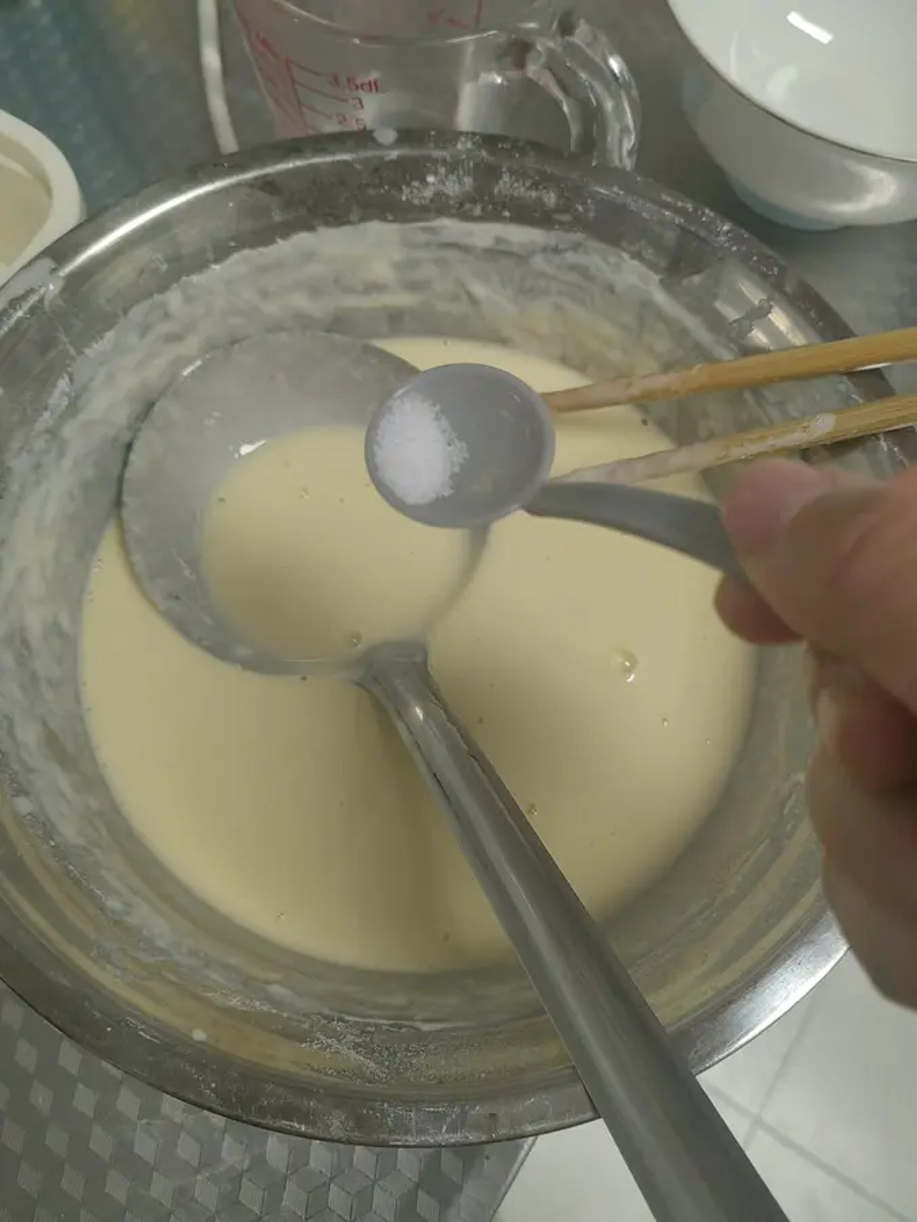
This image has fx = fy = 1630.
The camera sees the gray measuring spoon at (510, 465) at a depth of 27.1 centimetres.
